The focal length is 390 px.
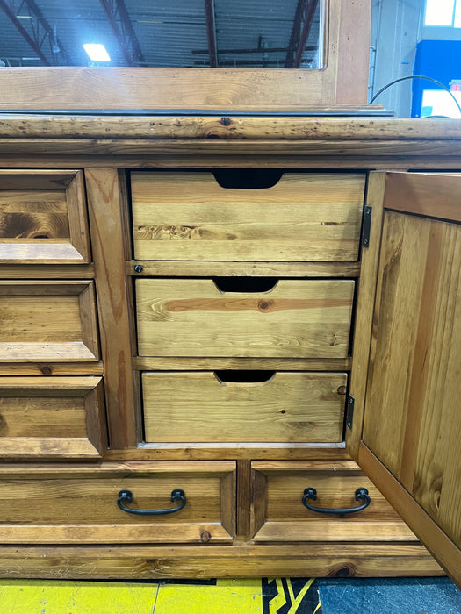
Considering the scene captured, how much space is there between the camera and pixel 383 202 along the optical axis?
1.86 ft

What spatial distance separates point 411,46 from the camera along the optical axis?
11.0 feet

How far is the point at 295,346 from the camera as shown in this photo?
671 millimetres

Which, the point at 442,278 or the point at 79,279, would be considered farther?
the point at 79,279

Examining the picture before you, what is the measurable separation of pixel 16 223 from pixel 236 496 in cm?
62

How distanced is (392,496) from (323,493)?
0.21 meters

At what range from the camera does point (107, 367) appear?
677mm

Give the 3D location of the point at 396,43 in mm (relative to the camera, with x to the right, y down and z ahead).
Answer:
(1416, -2251, 3332)

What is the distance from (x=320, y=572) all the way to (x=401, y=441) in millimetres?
410

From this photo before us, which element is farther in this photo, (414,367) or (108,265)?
(108,265)

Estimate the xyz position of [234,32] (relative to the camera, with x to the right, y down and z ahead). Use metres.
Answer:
(0.01, -0.69, 0.98)

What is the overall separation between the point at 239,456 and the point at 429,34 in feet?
13.4

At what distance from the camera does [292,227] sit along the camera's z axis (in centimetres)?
63

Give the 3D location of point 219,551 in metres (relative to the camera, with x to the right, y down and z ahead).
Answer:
(-0.02, 0.47, 0.75)

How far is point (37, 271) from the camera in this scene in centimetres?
64

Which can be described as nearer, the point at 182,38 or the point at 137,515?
the point at 137,515

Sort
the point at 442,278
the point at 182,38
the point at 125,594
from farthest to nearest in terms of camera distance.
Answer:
1. the point at 182,38
2. the point at 125,594
3. the point at 442,278

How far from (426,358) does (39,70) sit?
3.08 ft

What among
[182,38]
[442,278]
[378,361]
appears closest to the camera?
[442,278]

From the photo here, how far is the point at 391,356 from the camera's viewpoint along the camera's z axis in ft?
1.83

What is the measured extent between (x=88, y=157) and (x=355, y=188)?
417mm

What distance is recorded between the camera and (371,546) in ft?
2.46

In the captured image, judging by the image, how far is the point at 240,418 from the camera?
27.8 inches
